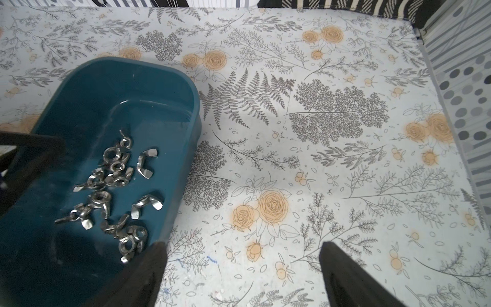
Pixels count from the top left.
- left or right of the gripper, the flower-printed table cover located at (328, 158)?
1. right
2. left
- 1
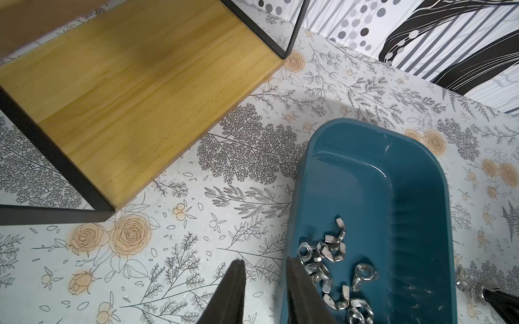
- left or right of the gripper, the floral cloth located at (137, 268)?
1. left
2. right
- 1
